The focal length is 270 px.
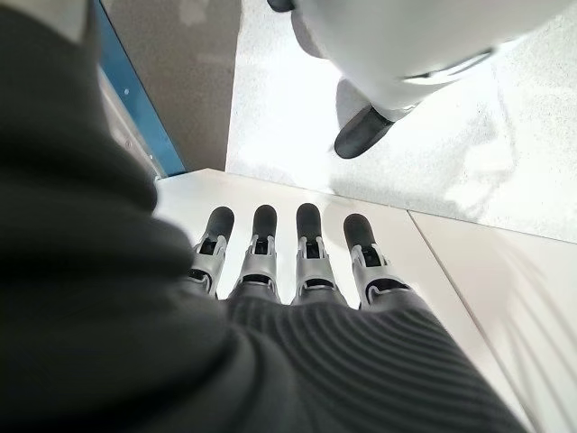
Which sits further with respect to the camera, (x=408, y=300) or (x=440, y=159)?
(x=440, y=159)

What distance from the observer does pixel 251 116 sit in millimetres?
622

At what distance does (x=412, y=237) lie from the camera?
0.362m

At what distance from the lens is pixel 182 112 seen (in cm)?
65.7

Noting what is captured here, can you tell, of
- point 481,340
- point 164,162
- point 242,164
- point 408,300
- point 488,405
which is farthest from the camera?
point 242,164

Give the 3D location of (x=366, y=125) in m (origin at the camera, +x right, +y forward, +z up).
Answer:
(0.194, 0.513, 0.176)

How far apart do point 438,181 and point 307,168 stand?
268mm

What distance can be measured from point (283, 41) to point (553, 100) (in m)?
0.499

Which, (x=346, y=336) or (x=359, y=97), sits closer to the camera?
(x=346, y=336)

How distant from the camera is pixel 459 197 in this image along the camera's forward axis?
0.539 metres

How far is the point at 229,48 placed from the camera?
0.580m

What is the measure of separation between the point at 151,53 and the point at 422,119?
2.043ft

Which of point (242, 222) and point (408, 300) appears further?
point (242, 222)

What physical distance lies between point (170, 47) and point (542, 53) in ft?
2.366

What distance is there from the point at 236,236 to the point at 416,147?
1.455ft

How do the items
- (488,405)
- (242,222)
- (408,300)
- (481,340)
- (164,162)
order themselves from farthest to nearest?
(164,162)
(242,222)
(481,340)
(408,300)
(488,405)

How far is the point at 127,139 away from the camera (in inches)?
15.69

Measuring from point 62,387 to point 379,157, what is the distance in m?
0.611

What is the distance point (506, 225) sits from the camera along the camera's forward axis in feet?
1.706

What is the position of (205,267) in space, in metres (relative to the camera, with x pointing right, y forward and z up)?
(-0.022, 0.096, -0.018)

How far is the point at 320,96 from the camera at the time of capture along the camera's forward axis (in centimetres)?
56.1

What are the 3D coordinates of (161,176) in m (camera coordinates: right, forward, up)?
(-0.184, 0.475, 0.073)

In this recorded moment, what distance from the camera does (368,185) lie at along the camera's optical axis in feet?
1.929
